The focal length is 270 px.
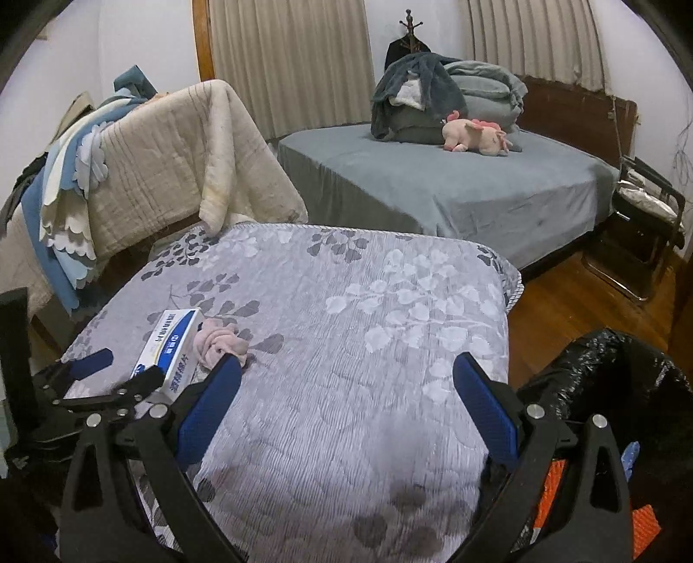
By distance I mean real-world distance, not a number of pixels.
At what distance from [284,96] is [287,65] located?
12.57 inches

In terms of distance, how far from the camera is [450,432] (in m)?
0.154

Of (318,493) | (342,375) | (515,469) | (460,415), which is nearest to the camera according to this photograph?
(515,469)

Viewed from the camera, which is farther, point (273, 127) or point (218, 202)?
point (273, 127)

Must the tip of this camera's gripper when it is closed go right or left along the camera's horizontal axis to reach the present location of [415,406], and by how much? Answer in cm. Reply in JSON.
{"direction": "right", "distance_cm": 4.9}

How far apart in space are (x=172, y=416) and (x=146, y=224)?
1.823 ft

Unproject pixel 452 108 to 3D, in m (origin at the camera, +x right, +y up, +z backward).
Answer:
(0.496, 0.830, -0.985)

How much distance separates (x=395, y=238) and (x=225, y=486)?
34.0cm

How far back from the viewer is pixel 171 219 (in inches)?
18.34

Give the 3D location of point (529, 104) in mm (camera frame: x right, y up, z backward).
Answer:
(1613, 1589, -1514)

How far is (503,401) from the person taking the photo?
72 millimetres

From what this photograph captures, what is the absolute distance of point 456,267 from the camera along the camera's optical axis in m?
0.293

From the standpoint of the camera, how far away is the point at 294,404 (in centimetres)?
19.3

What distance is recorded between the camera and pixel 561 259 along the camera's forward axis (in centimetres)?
104.6

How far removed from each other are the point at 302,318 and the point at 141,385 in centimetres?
16.8

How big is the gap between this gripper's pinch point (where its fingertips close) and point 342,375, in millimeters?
89

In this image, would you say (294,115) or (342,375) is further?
(294,115)

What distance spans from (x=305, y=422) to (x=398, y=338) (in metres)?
0.108

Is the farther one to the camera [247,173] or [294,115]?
[294,115]

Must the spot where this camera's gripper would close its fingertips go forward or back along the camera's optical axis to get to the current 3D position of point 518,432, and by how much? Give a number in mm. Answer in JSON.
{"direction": "back", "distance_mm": 71}

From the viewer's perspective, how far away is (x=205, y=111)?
371 mm

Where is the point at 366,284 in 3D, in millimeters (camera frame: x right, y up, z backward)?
(21, -1, -294)

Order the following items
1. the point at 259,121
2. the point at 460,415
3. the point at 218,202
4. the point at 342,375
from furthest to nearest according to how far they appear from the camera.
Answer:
the point at 259,121, the point at 218,202, the point at 342,375, the point at 460,415

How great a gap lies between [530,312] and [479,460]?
3.079ft

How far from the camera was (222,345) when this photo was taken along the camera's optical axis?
208mm

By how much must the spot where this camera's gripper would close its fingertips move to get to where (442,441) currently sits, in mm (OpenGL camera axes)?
(63, -71, -21)

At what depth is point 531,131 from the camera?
5.389 feet
